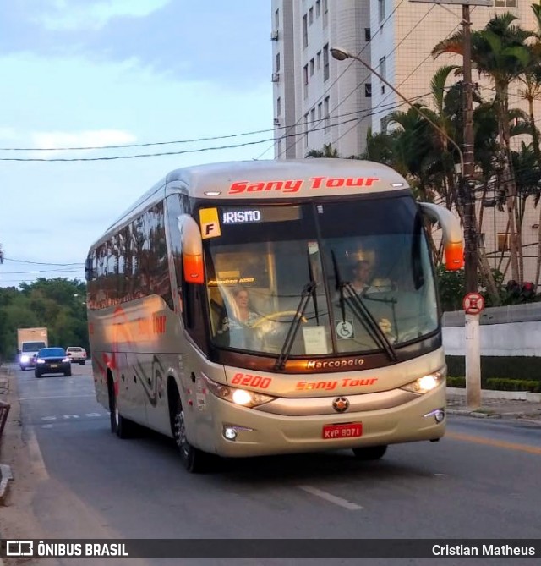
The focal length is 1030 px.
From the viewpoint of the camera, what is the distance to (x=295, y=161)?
12297 mm

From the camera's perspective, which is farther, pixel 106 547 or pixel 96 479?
pixel 96 479

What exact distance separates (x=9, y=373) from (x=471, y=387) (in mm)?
52889

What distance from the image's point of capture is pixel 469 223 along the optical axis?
23281 mm

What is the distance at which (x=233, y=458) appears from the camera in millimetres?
11883

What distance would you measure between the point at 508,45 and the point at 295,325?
74.2 ft

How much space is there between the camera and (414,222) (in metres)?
11.4

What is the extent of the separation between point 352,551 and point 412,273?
4021mm

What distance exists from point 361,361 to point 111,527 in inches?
119

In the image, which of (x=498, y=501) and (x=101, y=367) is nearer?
(x=498, y=501)

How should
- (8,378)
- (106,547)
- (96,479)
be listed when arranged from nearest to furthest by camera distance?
(106,547)
(96,479)
(8,378)

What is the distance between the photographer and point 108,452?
1609 centimetres

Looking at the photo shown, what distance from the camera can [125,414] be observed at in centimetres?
1725

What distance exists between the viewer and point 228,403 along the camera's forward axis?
10555 millimetres

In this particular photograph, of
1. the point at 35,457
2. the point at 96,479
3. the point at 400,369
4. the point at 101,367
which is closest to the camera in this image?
the point at 400,369

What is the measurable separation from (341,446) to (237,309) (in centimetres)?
179

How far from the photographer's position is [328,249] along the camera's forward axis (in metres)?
11.0

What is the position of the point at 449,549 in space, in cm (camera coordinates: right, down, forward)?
(135, 201, 777)

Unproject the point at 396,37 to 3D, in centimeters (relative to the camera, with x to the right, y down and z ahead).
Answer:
(548, -1071, 4503)

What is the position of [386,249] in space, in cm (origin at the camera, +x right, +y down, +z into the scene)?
(126, -37, 1119)

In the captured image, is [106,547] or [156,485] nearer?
[106,547]

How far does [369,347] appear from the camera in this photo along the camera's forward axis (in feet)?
35.2

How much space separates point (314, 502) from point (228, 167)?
399 centimetres
